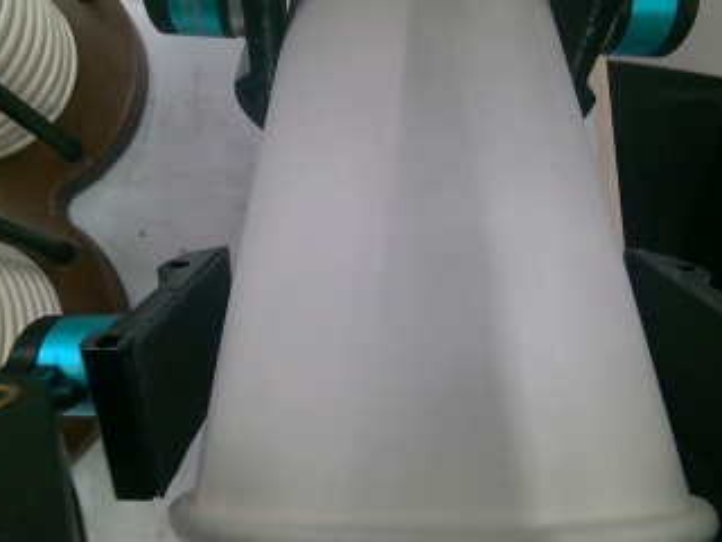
How far away does pixel (450, 184) sit from the point where this was shot (centimetres)? Answer in a sentence.
=> Pixel (450, 184) lies at roughly 6.8 centimetres from the camera.
I'm trying to figure out if pixel (398, 265) or pixel (80, 93) is closer to the camera. Which? Answer in a sentence.
=> Of pixel (80, 93) and pixel (398, 265), the one nearer the lens is pixel (398, 265).
If I'm looking through this camera, how far away is pixel (538, 168) (centimetres)? Answer in a sentence.
=> The distance from the camera to pixel (538, 168) comes out to 7.2 centimetres.
which is nearer, pixel (479, 247) or pixel (152, 213)
Answer in a sentence.
=> Of pixel (479, 247) and pixel (152, 213), the lower depth value goes to pixel (479, 247).
